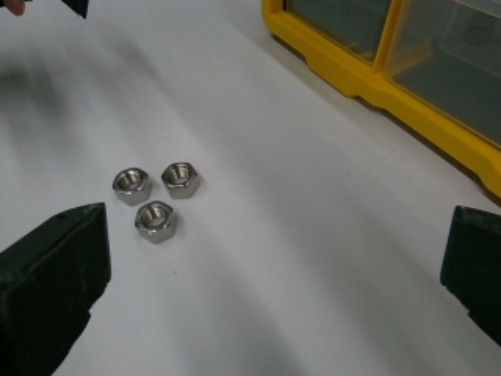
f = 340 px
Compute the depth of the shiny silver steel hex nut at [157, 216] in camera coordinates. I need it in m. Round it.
0.21 metres or so.
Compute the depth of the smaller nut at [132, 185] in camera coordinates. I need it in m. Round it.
0.22 metres or so.
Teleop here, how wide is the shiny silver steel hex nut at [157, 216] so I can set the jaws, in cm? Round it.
About 2 centimetres across.
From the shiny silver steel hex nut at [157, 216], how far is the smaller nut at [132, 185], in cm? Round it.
Roughly 3 centimetres in a straight line.
